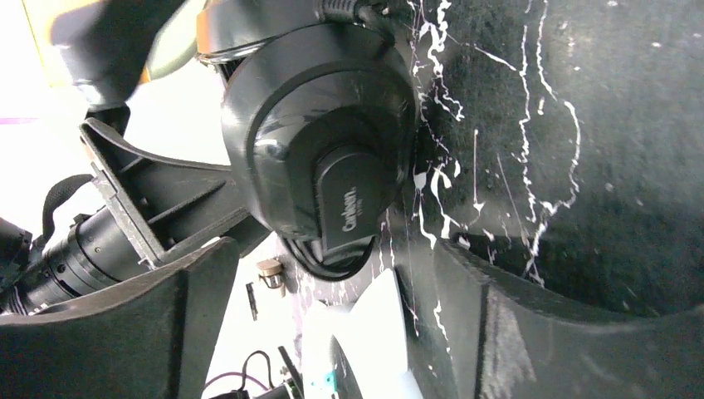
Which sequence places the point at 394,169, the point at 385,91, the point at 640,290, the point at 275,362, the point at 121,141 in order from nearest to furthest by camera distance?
the point at 640,290 < the point at 385,91 < the point at 394,169 < the point at 121,141 < the point at 275,362

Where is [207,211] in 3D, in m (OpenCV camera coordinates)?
(-0.087, 0.005, 0.213)

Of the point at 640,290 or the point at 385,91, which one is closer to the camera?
the point at 640,290

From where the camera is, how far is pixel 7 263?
214 mm

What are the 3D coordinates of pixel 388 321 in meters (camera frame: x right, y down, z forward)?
(0.019, 0.063, 0.193)

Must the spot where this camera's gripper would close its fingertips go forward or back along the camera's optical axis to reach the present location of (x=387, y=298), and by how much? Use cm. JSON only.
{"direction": "forward", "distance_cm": 4.6}

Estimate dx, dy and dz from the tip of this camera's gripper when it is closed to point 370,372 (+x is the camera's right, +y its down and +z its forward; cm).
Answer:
(1.7, 6.9, 3.4)

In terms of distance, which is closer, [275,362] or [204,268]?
[204,268]

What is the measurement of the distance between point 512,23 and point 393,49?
0.04m

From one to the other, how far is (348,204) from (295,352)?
0.42m

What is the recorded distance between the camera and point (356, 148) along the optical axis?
120mm

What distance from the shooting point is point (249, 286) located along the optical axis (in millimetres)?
790

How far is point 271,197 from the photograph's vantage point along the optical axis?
0.405ft

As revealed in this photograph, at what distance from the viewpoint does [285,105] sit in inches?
4.20

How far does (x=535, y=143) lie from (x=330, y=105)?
61 millimetres

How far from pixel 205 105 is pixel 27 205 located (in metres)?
0.33

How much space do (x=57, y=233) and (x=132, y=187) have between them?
8.0cm

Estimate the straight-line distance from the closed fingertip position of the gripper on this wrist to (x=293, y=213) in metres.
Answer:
0.03

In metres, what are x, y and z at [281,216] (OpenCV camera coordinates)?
(-0.026, 0.005, 0.130)

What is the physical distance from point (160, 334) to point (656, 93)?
12.6cm

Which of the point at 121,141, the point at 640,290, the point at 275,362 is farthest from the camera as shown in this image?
the point at 275,362

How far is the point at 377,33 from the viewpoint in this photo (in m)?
0.12

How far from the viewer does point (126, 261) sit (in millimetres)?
236

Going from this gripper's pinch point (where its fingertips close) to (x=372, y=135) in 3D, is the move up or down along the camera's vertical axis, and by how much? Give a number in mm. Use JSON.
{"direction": "up", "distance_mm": 41}

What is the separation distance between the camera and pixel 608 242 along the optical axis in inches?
3.62

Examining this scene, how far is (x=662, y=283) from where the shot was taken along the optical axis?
0.08 meters

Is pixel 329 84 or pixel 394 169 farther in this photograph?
pixel 394 169
